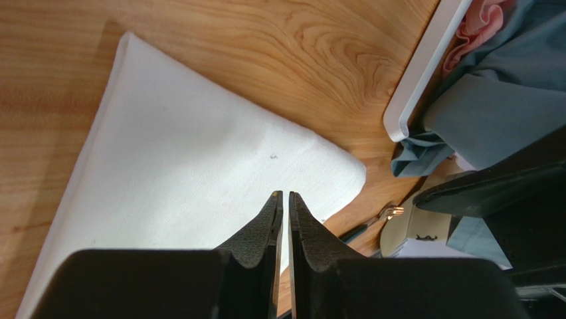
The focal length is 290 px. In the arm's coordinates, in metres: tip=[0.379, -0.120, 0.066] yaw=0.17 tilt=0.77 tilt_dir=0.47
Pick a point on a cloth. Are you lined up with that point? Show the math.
Cloth: at (189, 154)
Going straight down, the gripper lands at: (232, 155)
Error right in the picture ≈ -0.025 m
Error up in the picture ≈ 0.011 m
Picture right, in the arm's axes = (cos(yaw), sin(yaw)) = (cos(0.17), sin(0.17)) = (0.986, 0.169)
Picture up, in the arm's axes = (-sin(yaw), cos(yaw)) = (-0.169, 0.986)
Move = error right × picture right + error up × picture up = -0.025 × (0.986, 0.169) + 0.011 × (-0.169, 0.986) = (-0.027, 0.007) m
Goal = tip + move = (0.379, -0.120) + (-0.027, 0.007) = (0.352, -0.113) m
Length of the move = √((-0.027)² + 0.007²) = 0.028 m
Lined up (within 0.02 m)? 0.028 ≥ 0.02, so no
